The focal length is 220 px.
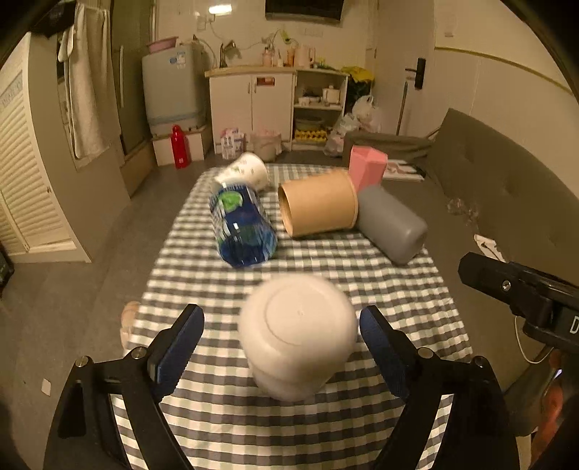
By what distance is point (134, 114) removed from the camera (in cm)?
125.7

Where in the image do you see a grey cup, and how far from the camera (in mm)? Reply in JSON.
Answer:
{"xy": [392, 224], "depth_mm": 254}

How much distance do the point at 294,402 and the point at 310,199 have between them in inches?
8.67

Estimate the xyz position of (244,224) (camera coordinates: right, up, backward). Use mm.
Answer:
(-38, 23, -228)

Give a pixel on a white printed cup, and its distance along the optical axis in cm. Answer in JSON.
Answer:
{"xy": [248, 173], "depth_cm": 34.2}

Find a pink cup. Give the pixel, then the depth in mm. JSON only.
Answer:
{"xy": [366, 167], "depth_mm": 316}

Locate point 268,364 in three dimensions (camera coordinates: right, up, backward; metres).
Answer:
(-0.006, -0.058, -0.099)

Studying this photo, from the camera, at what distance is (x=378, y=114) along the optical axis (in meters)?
1.630

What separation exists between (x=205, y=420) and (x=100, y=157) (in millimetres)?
1441

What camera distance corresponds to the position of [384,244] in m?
0.267

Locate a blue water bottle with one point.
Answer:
[242,224]

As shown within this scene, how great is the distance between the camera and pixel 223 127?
5.593ft

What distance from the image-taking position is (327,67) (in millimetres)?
1531

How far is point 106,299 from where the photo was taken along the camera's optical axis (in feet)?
2.480

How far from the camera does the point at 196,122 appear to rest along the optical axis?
1.555 metres

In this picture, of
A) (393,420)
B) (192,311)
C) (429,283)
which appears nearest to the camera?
(192,311)

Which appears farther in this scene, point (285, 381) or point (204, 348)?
point (204, 348)

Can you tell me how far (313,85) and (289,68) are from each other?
1.252 feet

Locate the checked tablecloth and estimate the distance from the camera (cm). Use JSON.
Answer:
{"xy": [325, 260], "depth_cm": 27.8}

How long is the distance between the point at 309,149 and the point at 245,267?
1.964 metres

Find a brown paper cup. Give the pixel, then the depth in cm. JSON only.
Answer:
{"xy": [318, 208], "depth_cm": 26.7}

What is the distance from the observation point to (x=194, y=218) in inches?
13.24

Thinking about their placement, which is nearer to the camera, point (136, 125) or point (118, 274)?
point (118, 274)
